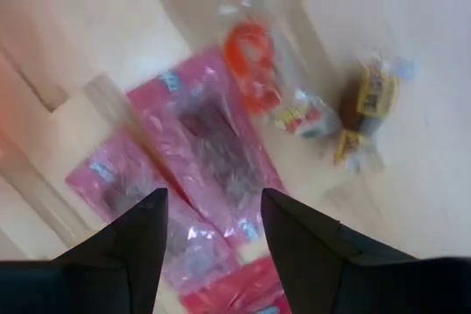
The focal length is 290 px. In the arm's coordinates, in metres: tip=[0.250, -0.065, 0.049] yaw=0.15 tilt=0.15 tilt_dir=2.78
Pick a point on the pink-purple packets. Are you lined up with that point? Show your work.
Pink-purple packets: pixel (205, 174)
Where the gripper would land: (227, 159)
Error right in the picture: about -0.013 m
Error up in the picture: about -0.010 m
Picture right, in the arm's axes = (cos(yaw), sin(yaw)) = (cos(0.15), sin(0.15)) = (0.989, 0.149)
Picture up, in the arm's axes = (-sin(yaw), cos(yaw)) = (-0.149, 0.989)
Move = error right * picture right + error up * picture up = -0.013 * (0.989, 0.149) + (-0.010) * (-0.149, 0.989) = (-0.011, -0.012) m
Goal = tip + move = (0.250, -0.065) + (-0.011, -0.012) = (0.239, -0.077) m
Length of the move = sqrt((-0.011)^2 + (-0.012)^2) = 0.016 m
Lined up (within 0.02 m)? 0.016 < 0.02, so yes
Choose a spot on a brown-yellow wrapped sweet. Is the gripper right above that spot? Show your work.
Brown-yellow wrapped sweet: pixel (366, 104)
Where the gripper would land: (227, 159)
Error right in the picture: about 0.072 m
Error up in the picture: about 0.033 m
Picture right, in the arm's axes = (cos(yaw), sin(yaw)) = (cos(0.15), sin(0.15)) = (0.989, 0.149)
Picture up, in the arm's axes = (-sin(yaw), cos(yaw)) = (-0.149, 0.989)
Move = error right * picture right + error up * picture up = 0.072 * (0.989, 0.149) + 0.033 * (-0.149, 0.989) = (0.066, 0.043) m
Goal = tip + move = (0.250, -0.065) + (0.066, 0.043) = (0.316, -0.022) m
Length of the move = sqrt(0.066^2 + 0.043^2) = 0.079 m
Lined up (within 0.02 m)? 0.079 >= 0.02, so no
